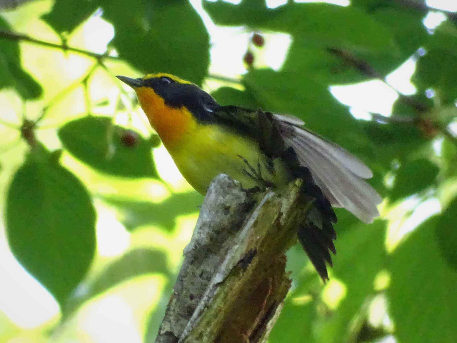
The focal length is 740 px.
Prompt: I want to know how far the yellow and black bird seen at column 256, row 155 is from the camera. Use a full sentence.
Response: The yellow and black bird seen at column 256, row 155 lies at roughly 31 cm from the camera.

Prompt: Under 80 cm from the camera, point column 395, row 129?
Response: yes

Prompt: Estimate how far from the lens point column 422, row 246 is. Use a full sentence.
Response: Along the camera's viewing axis, point column 422, row 246 is 28 cm out.

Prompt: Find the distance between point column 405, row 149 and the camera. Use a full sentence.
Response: Point column 405, row 149 lies at roughly 31 cm from the camera.

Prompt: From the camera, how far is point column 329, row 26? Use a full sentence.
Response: The depth at point column 329, row 26 is 28 cm.

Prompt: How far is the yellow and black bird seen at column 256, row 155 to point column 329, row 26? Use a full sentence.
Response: As the crow flies, the yellow and black bird seen at column 256, row 155 to point column 329, row 26 is 6 cm.

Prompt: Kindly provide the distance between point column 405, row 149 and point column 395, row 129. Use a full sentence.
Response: In the real scene, point column 405, row 149 and point column 395, row 129 are separated by 1 cm, point to point.

